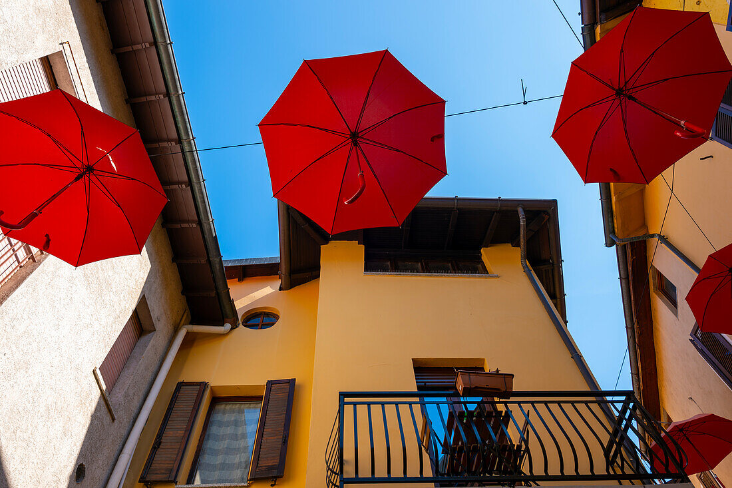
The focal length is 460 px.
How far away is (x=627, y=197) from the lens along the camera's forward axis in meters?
10.3

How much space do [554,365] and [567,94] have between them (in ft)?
15.5

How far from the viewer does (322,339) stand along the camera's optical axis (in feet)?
27.6

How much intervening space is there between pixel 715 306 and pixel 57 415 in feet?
28.3

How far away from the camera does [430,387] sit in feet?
26.2

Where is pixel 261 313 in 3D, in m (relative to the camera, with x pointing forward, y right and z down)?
(10.77, -2.44, 1.64)

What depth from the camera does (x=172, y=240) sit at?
31.1 feet

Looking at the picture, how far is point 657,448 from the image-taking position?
7773 millimetres

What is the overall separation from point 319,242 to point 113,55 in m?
5.45

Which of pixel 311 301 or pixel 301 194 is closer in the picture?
pixel 301 194

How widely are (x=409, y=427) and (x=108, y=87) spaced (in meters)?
7.35

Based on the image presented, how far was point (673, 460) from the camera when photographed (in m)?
4.69

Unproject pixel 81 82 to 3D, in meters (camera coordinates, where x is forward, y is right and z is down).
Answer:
(6.85, -4.24, -2.41)

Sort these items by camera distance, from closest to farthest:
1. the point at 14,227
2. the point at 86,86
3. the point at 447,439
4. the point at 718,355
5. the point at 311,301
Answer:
1. the point at 14,227
2. the point at 447,439
3. the point at 86,86
4. the point at 718,355
5. the point at 311,301

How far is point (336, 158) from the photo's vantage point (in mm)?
5625

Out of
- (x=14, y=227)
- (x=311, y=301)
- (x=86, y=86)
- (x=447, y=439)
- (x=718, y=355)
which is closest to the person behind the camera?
(x=14, y=227)

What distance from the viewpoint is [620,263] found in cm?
1080

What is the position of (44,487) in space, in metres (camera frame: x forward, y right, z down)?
(5.34, -3.74, 2.83)

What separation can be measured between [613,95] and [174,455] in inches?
322

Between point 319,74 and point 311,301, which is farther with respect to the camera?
point 311,301

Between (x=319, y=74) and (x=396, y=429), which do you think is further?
(x=396, y=429)

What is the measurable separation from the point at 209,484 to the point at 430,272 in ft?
19.5

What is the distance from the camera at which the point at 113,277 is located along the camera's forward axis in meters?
7.41
